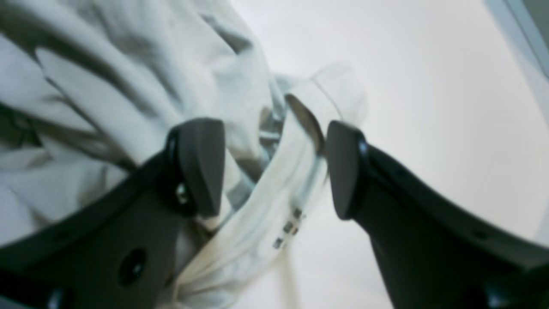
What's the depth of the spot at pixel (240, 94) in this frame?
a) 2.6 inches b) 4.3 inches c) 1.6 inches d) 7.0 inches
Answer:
d
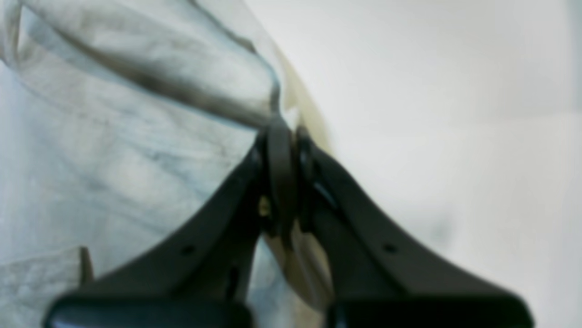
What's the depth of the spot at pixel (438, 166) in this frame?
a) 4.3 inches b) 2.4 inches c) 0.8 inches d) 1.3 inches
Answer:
a
